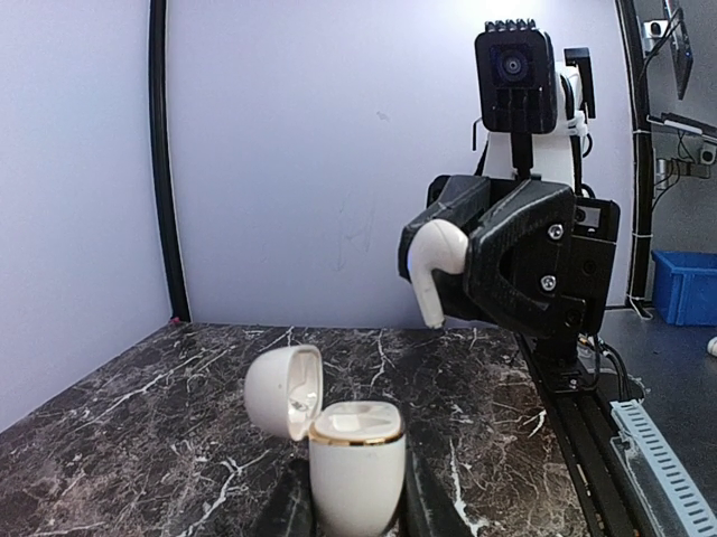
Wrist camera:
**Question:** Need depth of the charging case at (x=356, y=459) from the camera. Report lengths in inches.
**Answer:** roughly 2.8 in

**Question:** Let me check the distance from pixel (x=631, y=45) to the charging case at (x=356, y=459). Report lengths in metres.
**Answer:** roughly 0.851 m

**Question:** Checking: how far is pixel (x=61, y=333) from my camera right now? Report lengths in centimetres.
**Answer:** roughly 52.6 cm

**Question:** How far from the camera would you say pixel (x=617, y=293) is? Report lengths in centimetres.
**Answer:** roughly 66.0 cm

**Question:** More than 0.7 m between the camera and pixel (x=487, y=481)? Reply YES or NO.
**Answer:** NO

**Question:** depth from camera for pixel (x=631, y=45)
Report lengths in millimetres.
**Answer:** roughly 517 mm

